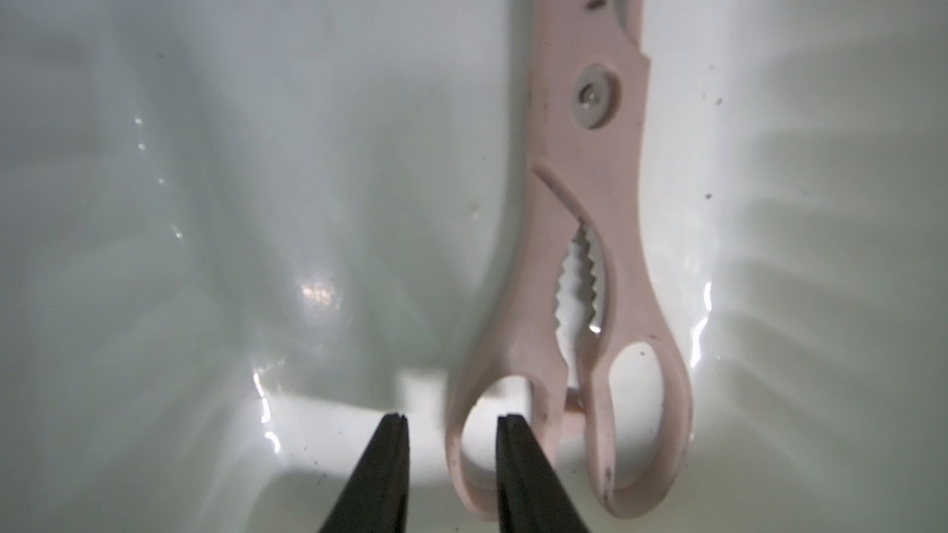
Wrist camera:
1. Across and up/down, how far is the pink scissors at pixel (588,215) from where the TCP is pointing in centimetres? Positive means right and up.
[3.2, 5.2]
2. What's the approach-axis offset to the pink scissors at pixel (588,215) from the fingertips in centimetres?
1.5
